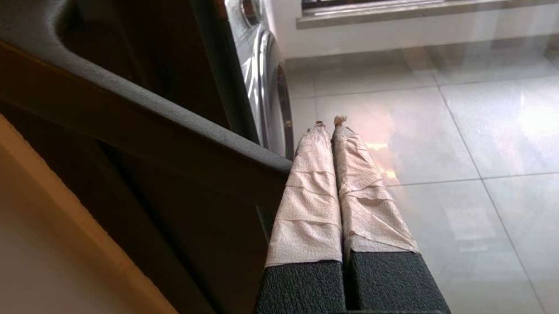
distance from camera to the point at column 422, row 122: 1.56 metres
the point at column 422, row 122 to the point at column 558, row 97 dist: 0.62 metres
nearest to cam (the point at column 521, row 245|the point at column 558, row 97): the point at column 521, row 245
